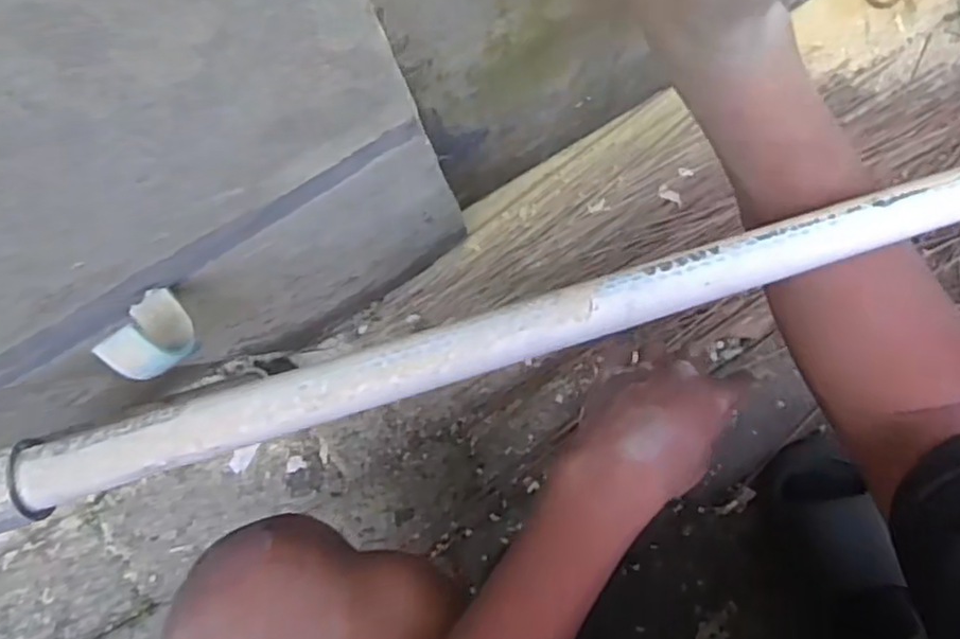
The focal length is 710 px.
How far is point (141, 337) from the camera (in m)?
0.25
